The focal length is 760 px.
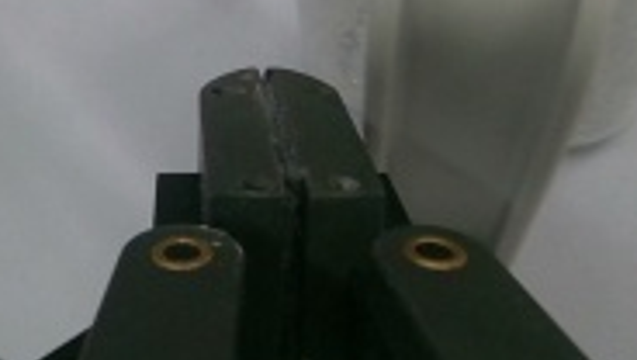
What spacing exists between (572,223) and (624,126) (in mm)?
22

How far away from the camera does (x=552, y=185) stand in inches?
6.23

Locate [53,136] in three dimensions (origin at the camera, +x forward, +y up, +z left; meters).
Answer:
(0.170, 0.010, 0.062)

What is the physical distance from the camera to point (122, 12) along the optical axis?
7.22 inches

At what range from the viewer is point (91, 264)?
0.157 m

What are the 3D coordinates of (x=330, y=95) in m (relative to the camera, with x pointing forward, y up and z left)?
(0.103, 0.012, -0.001)

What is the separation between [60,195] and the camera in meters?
0.164

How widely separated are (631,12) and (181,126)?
0.307 ft

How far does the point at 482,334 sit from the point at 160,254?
2.9 cm

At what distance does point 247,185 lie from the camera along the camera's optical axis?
80 millimetres

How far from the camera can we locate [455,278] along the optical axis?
72 mm

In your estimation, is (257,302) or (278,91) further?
(278,91)

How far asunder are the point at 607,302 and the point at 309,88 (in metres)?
0.076

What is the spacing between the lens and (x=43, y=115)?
0.566 ft

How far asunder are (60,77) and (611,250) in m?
0.125

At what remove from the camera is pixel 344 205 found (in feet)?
0.260

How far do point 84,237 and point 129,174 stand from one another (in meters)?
0.017

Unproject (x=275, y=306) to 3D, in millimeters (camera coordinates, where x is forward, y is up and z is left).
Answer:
(81, -13, 5)

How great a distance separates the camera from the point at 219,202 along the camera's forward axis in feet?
0.260
